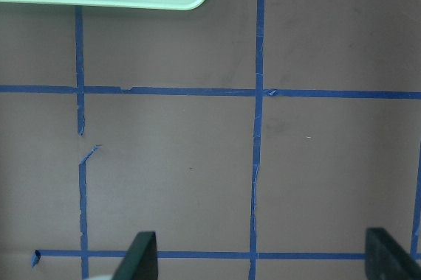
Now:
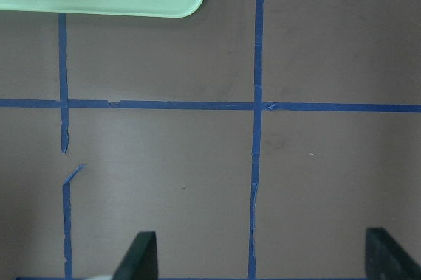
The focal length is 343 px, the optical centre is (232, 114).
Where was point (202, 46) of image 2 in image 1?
[207, 37]
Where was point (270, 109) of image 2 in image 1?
[271, 95]
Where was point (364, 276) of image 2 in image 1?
[357, 251]
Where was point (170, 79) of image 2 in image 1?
[178, 67]
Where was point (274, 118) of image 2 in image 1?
[274, 104]
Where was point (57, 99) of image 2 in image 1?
[74, 86]
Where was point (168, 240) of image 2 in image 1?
[176, 216]
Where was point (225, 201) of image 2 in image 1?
[228, 181]
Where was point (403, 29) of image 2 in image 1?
[395, 20]
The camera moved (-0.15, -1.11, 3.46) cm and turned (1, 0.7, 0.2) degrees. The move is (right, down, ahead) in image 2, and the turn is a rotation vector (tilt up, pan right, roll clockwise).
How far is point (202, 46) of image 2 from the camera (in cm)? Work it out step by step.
Same point in image 1: (207, 37)
Lens distortion: small
Without the rotation = (207, 37) rotated by (-1, -0.7, -0.2) degrees = (203, 43)
Shift in y = 43 - 46 = -3 px, too small to triangulate
Estimated depth: about 42.5 cm
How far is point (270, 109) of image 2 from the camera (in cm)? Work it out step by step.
Same point in image 1: (271, 95)
Lens distortion: small
Without the rotation = (271, 95) rotated by (-1, -0.7, -0.2) degrees = (267, 101)
Shift in y = 101 - 109 = -8 px, too small to triangulate
Estimated depth: about 43.5 cm
